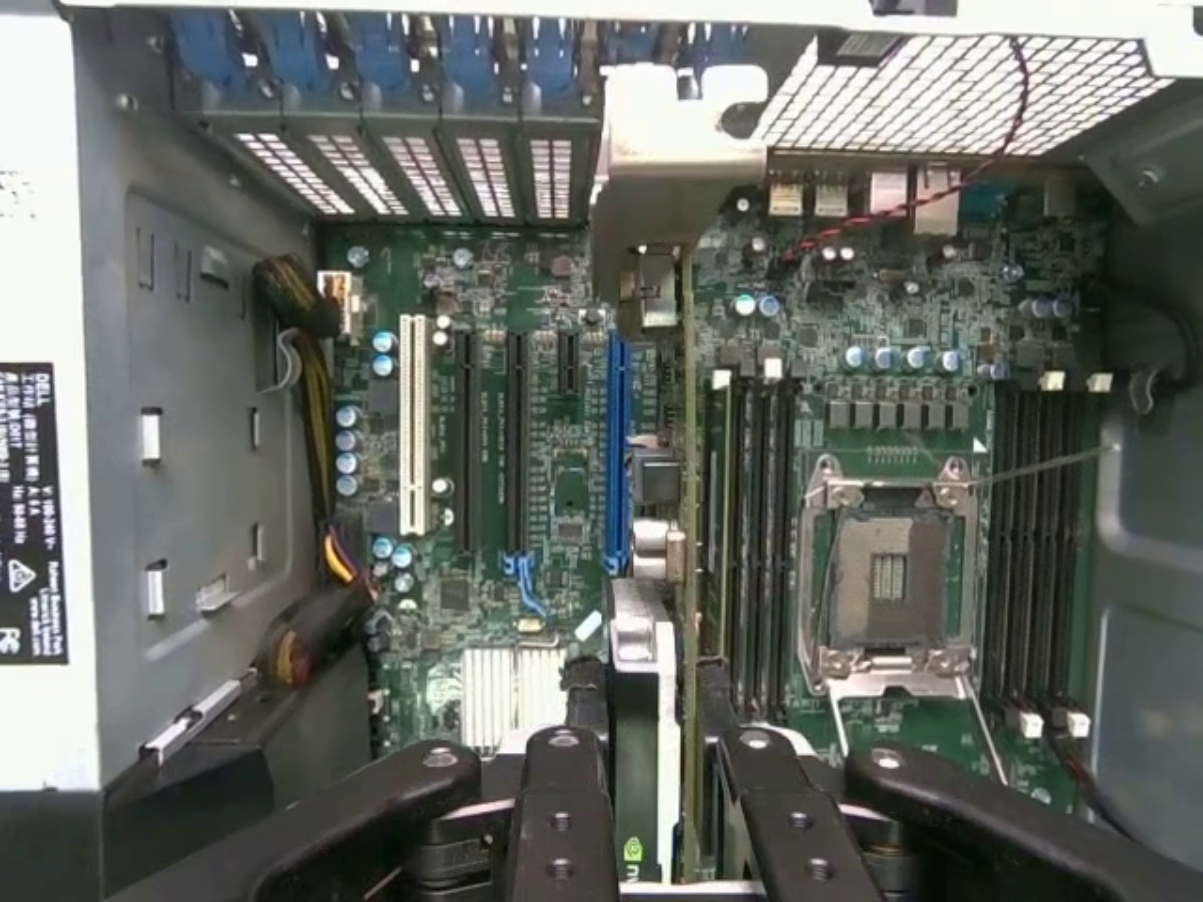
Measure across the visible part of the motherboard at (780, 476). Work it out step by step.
Physical size ≈ 31.8 cm
Endpoints: (337, 440), (1088, 501)
Size in the image = sqrt((1088 - 337)^2 + (501 - 440)^2) = 753 px
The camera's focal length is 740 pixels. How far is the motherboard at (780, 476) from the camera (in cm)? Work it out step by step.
Distance from the camera = focal length * physical size / size in the image = 740 * 31.8 / 753 = 31.3 cm
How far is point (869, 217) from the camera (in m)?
0.267
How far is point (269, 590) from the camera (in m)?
0.254
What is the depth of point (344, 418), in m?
0.292
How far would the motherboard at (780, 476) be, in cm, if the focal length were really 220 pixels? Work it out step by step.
Distance from the camera = focal length * physical size / size in the image = 220 * 31.8 / 753 = 9.3 cm
